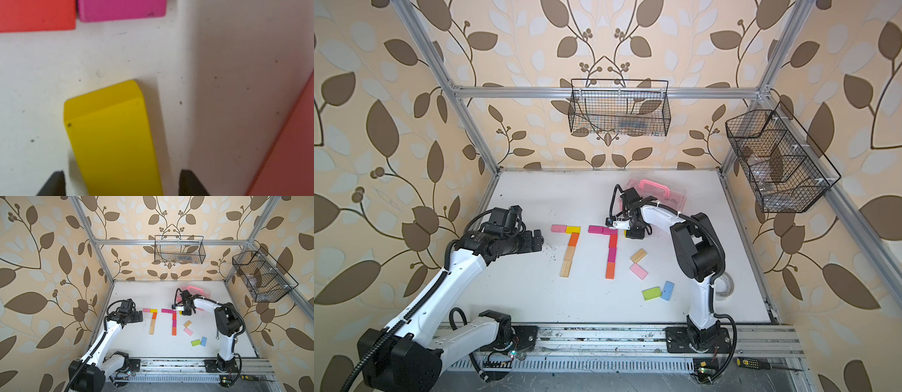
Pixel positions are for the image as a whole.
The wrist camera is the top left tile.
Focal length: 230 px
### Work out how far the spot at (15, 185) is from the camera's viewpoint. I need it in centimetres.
Depth: 10.3 centimetres.

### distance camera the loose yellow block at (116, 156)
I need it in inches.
3.6 inches.

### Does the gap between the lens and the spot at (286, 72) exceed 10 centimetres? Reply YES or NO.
YES

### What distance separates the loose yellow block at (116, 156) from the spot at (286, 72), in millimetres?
Best guess: 96 millimetres.

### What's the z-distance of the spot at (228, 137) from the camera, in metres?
0.139 metres.

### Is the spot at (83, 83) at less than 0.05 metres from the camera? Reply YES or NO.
NO

